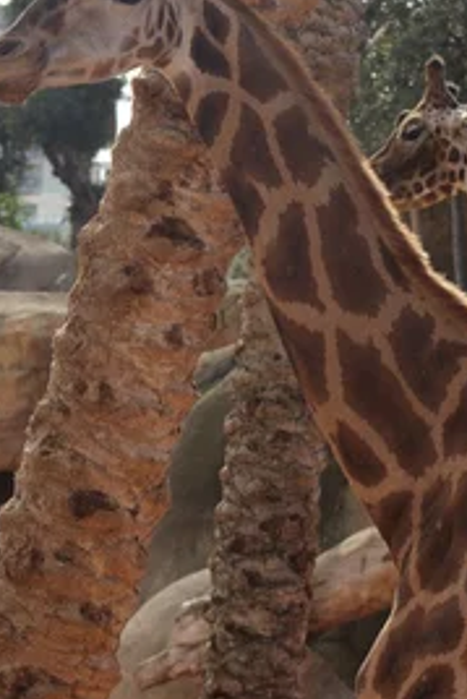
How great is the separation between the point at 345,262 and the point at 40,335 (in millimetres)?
16625

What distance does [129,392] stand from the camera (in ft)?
21.6

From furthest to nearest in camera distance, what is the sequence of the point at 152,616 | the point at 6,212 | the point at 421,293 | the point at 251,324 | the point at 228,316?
1. the point at 6,212
2. the point at 228,316
3. the point at 152,616
4. the point at 251,324
5. the point at 421,293

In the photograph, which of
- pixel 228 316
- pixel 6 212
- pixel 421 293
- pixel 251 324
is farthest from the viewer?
pixel 6 212

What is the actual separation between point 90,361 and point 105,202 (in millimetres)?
572

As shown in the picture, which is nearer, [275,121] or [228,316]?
[275,121]

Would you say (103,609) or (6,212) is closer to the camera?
(103,609)

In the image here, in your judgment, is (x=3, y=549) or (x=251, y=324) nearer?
(x=3, y=549)

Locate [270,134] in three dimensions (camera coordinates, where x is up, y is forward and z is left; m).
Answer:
(0.60, 6.43, -0.10)

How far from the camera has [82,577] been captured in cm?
644

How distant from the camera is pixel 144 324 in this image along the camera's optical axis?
6.64 m

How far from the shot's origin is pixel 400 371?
623 cm

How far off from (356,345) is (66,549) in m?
1.00

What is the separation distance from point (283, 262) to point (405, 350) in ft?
1.43

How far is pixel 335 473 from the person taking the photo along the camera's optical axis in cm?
2106

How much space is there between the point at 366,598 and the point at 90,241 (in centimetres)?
1086

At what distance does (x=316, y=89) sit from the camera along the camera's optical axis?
652 centimetres

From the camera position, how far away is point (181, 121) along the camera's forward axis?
22.4ft

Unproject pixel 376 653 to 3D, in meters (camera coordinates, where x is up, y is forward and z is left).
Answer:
(-0.77, 5.84, -0.37)

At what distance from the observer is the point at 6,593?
6.49m

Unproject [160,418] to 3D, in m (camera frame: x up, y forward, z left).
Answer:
(-0.20, 6.60, 0.21)

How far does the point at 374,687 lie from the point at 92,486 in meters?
1.13

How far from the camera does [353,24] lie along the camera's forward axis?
32.1 ft
